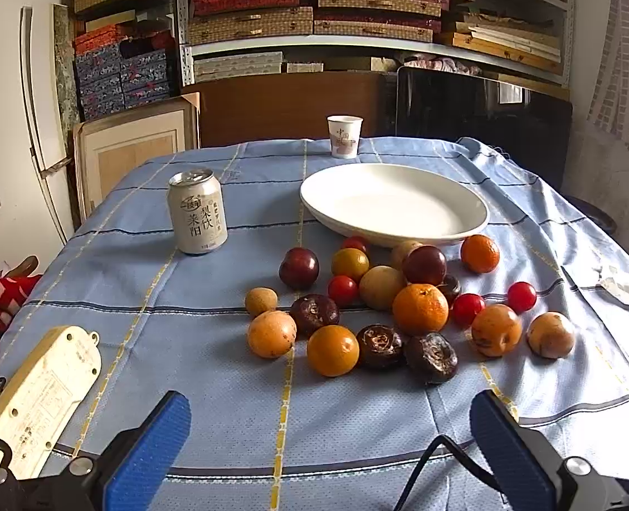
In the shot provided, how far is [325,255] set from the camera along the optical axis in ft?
1.271

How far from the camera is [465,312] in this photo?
0.279 meters

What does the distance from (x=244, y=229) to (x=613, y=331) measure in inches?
18.50

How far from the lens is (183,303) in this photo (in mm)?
321

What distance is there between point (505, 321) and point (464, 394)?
70mm

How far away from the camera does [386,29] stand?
1.256m

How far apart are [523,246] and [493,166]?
0.357 meters

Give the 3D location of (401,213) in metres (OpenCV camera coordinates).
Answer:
(0.120, -0.060, 0.463)

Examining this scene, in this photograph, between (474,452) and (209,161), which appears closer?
(474,452)

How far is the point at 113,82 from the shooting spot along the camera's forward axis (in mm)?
1314

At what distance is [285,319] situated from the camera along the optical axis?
0.864 ft

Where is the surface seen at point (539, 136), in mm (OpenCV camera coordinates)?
(1098, -632, 1369)

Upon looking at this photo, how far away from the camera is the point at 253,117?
1.417m

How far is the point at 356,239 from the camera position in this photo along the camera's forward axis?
0.364 metres

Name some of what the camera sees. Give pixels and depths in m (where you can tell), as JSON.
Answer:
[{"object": "drink can", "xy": [196, 219], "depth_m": 0.370}, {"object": "white plate", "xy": [468, 228]}, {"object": "paper cup", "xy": [344, 136], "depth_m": 0.677}, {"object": "power strip", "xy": [28, 406]}, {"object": "fruits", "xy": [407, 306], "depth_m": 0.267}, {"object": "table", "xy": [123, 289], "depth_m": 0.341}]

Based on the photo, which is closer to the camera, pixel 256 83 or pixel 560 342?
pixel 560 342

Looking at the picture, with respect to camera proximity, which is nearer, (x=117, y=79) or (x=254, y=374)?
(x=254, y=374)

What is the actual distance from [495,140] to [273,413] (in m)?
1.609
